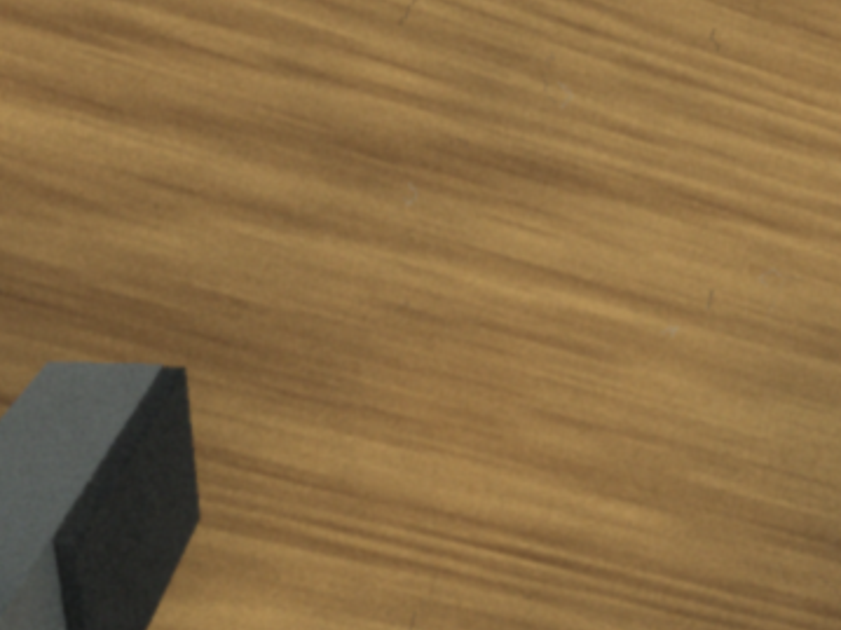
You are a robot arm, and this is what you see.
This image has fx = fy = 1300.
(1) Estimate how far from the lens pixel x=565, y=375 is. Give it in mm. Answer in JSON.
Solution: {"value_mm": 206}
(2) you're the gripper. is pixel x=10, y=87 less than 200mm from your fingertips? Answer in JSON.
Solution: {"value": true}
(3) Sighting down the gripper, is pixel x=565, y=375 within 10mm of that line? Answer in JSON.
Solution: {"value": false}
